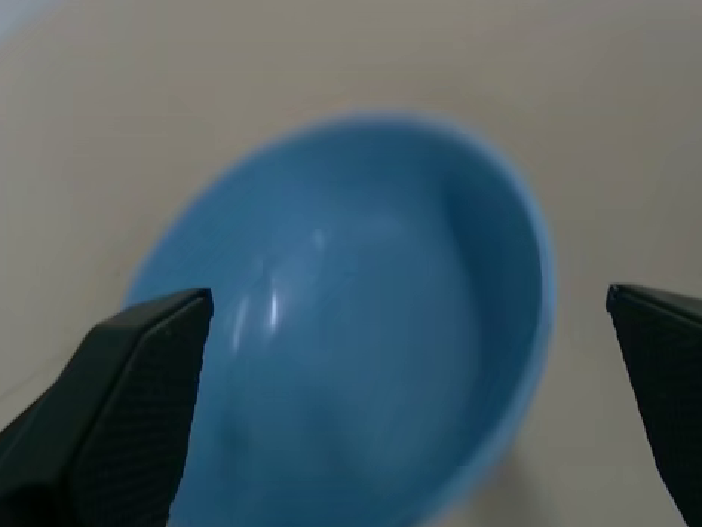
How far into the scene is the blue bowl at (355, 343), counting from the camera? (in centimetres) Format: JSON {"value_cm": 21.0}
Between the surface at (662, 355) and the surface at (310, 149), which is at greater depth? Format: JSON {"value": "surface at (310, 149)"}
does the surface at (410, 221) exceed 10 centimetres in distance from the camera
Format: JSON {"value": true}
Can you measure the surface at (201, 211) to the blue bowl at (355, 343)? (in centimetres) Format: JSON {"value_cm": 7.8}
